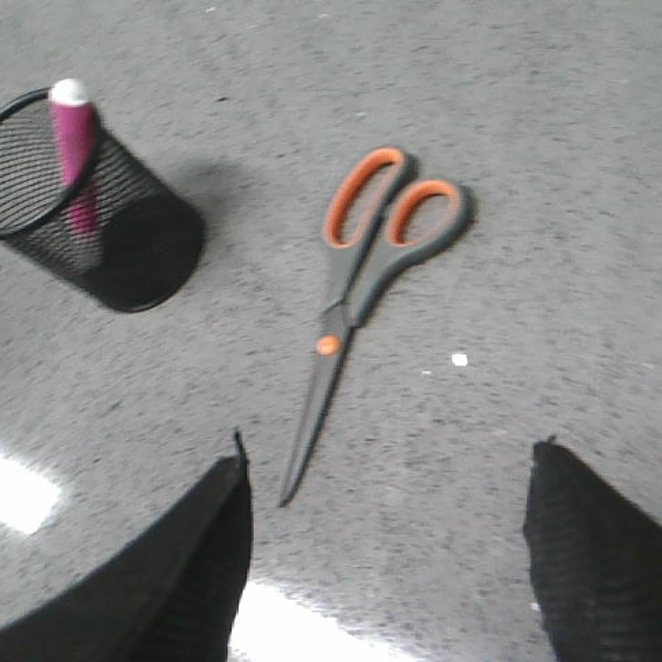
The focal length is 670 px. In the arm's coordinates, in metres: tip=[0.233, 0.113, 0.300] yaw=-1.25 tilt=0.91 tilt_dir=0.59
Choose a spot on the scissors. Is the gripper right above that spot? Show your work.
Scissors: at (368, 258)
Where the gripper would land: (556, 605)
Error right in the image ≈ -0.068 m
Error up in the image ≈ 0.169 m
Image right, in the arm's axes = (cos(yaw), sin(yaw)) = (cos(-1.25), sin(-1.25)) = (0.315, -0.949)
Image up, in the arm's axes = (-sin(yaw), cos(yaw)) = (0.949, 0.315)
Move = error right × image right + error up × image up = -0.068 × (0.315, -0.949) + 0.169 × (0.949, 0.315) = (0.139, 0.118) m
Target = tip + move = (0.233, 0.113) + (0.139, 0.118) = (0.372, 0.231) m
Length of the move = √(0.139² + 0.118²) = 0.182 m
Lined up (within 0.02 m)? 0.182 ≥ 0.02, so no
